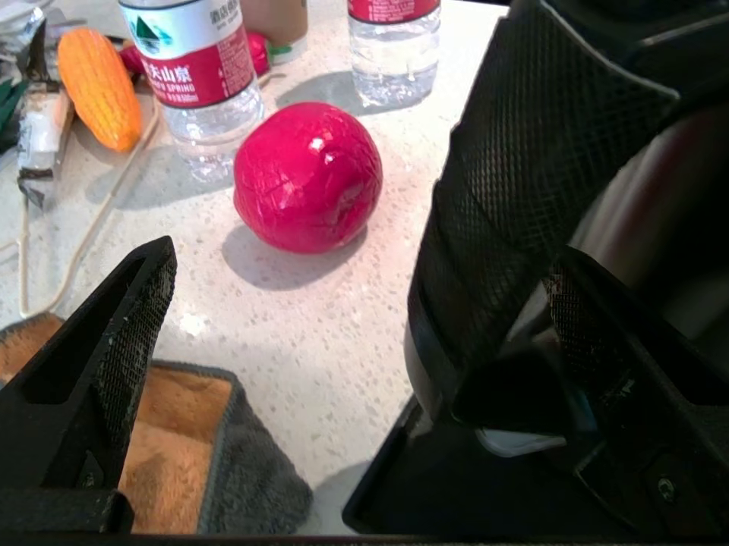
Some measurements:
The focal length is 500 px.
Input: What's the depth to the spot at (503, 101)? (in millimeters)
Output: approximately 88 mm
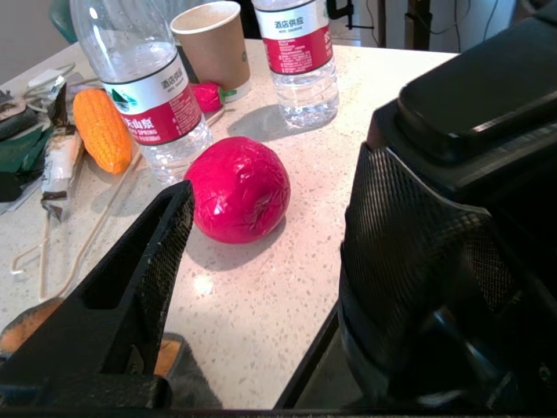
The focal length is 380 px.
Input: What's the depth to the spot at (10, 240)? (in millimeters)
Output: approximately 368 mm
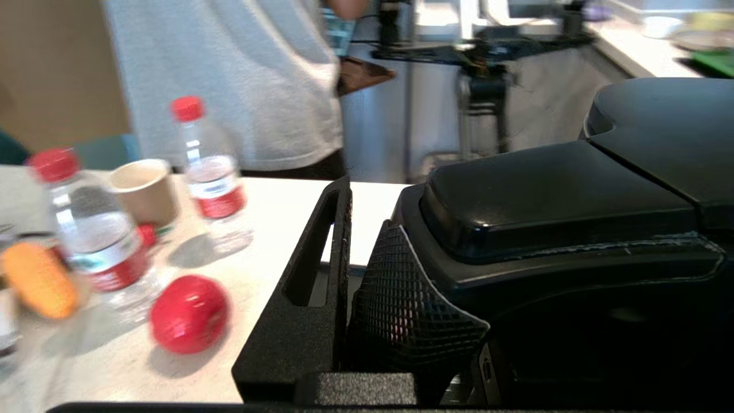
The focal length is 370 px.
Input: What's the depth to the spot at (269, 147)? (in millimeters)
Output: approximately 720 mm
